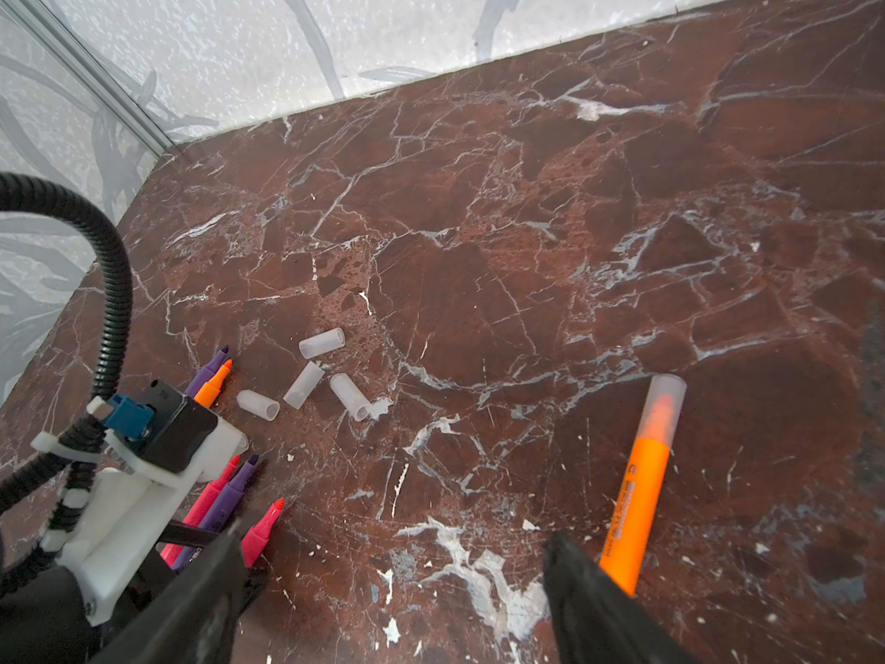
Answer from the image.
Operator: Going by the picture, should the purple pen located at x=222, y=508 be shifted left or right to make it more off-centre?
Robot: Left.
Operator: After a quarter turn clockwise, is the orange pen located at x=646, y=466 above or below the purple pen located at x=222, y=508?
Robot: Below.
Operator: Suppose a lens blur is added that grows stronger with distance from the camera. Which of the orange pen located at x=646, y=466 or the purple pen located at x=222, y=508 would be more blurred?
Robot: The purple pen.
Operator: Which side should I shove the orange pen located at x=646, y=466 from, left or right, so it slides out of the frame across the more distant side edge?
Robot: Right.
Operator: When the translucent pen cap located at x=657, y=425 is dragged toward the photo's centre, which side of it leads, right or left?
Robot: Left.
